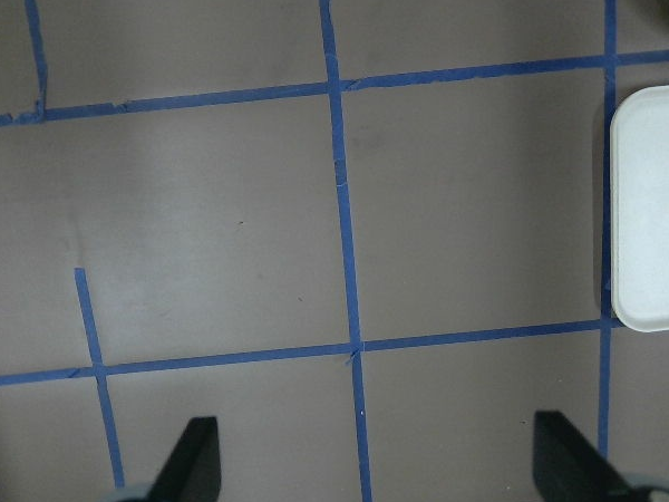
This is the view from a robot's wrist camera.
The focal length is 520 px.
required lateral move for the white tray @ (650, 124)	right
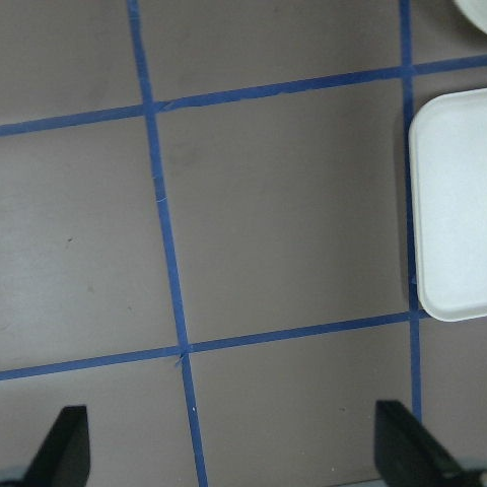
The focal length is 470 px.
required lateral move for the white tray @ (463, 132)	right
